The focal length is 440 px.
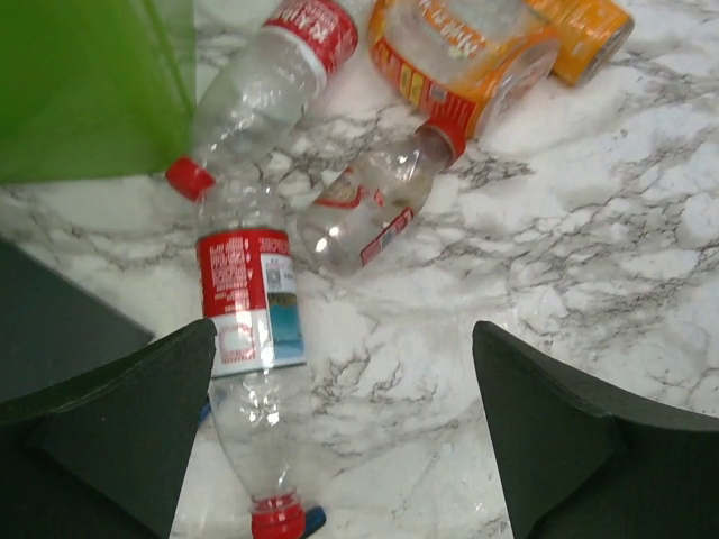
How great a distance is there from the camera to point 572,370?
100 millimetres

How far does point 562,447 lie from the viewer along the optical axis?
8.4 cm

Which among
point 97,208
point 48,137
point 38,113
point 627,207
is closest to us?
point 38,113

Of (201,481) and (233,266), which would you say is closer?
(233,266)

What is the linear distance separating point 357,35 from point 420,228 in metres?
0.165

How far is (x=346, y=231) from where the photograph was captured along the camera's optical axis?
0.291 m

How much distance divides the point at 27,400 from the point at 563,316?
35.7 cm

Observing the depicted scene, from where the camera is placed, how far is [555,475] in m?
0.088

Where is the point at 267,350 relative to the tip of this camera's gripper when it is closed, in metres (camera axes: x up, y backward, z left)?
(-0.027, -0.116, 0.051)

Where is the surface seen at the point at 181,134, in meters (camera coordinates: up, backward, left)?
(0.099, -0.306, 0.127)

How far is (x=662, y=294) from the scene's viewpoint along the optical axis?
0.372 metres

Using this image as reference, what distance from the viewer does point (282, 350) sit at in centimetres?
27.0

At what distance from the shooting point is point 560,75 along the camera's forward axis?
1.349 ft

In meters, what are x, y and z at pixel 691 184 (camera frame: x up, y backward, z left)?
(0.083, -0.402, -0.303)

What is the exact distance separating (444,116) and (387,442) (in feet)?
0.834

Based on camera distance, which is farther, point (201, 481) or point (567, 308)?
point (567, 308)

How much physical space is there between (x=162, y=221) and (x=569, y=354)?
0.336 metres

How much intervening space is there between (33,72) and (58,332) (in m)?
0.162

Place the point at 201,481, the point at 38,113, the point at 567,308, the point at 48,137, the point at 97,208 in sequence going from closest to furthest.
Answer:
the point at 38,113
the point at 48,137
the point at 201,481
the point at 97,208
the point at 567,308

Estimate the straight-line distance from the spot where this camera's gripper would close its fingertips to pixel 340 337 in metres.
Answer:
0.186

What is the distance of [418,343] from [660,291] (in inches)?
8.57

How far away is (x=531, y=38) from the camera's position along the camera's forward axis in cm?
33.7

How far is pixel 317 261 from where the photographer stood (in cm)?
31.6

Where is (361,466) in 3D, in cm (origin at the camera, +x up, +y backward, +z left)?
(-13.7, -31.4, 0.1)

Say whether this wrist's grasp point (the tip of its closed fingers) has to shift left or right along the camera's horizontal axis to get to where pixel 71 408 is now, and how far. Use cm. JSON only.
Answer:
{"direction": "left", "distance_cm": 4.5}

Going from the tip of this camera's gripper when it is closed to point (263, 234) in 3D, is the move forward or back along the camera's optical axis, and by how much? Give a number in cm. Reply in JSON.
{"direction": "forward", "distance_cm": 13.3}
